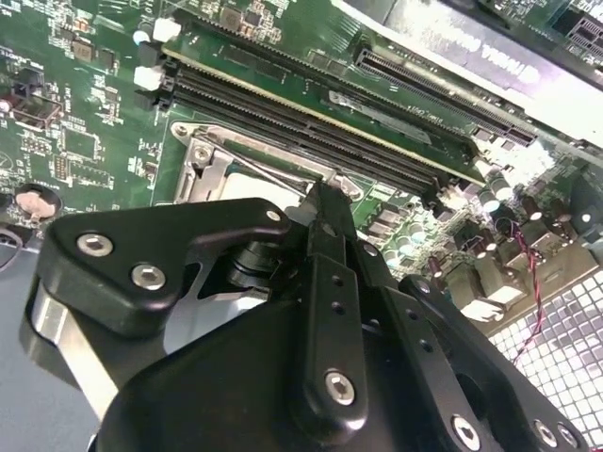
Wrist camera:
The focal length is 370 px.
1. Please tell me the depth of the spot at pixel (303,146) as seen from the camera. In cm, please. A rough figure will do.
18cm
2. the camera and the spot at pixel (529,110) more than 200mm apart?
no
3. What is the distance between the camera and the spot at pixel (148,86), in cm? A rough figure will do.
15cm
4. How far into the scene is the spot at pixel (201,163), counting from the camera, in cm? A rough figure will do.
19cm
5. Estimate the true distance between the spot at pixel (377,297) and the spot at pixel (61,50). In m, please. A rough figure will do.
0.16m
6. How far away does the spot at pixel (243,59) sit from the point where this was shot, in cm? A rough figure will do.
14cm
